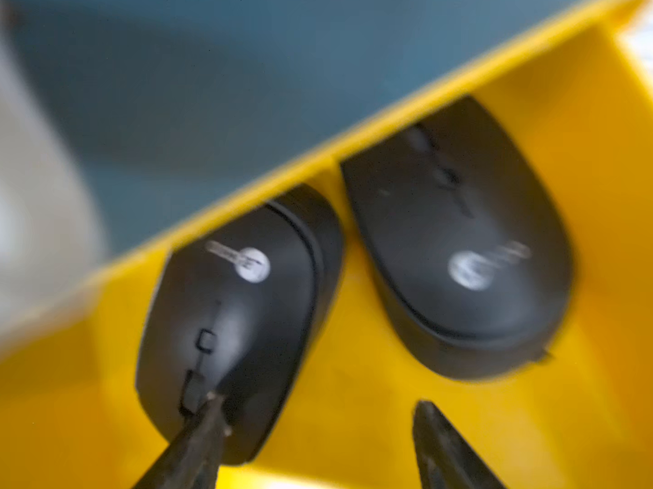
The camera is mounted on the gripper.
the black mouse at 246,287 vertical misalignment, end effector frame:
up: 1.2 inches
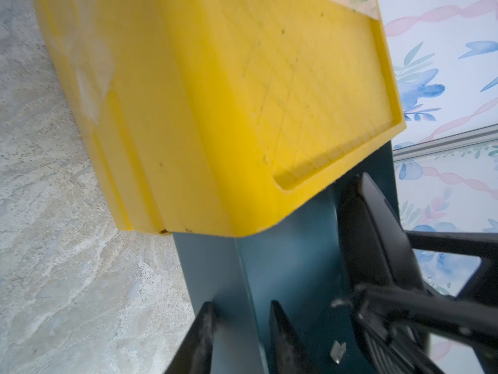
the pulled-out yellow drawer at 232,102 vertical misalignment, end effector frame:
up: 3.3 inches
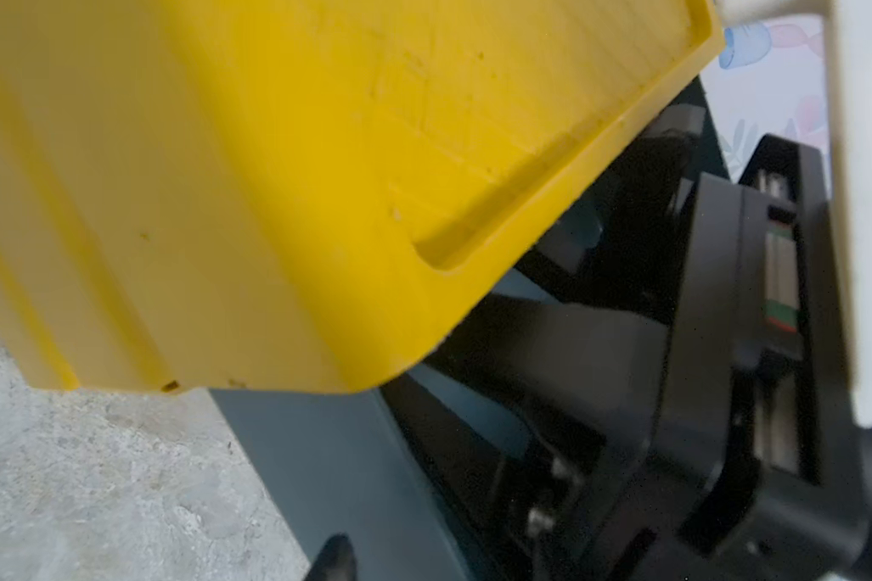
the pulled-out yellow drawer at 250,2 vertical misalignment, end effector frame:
up: 3.2 inches
